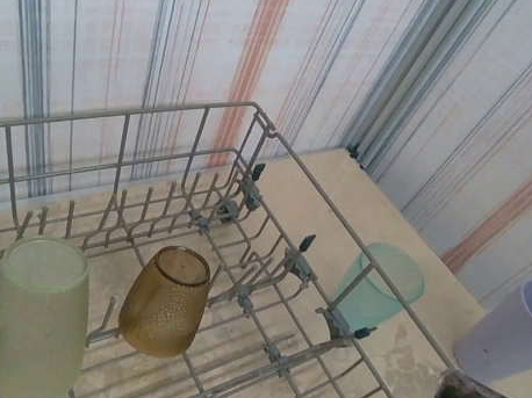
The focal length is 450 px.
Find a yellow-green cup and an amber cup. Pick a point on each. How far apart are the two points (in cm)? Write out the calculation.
Yellow-green cup: pixel (35, 317), depth: about 29.3 cm
Amber cup: pixel (165, 303), depth: about 37.0 cm
Gap in the image plane: about 7.7 cm
Depth gap = 37.0 - 29.3 = 7.7 cm
Total distance = sqrt(gap in the image plane^2 + depth gap^2) = sqrt(7.7^2 + 7.7^2) = 10.9 cm
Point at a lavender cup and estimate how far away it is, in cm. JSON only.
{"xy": [522, 331], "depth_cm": 47.1}
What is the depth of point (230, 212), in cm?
55.8
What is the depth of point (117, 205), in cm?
57.5
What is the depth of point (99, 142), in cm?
55.7
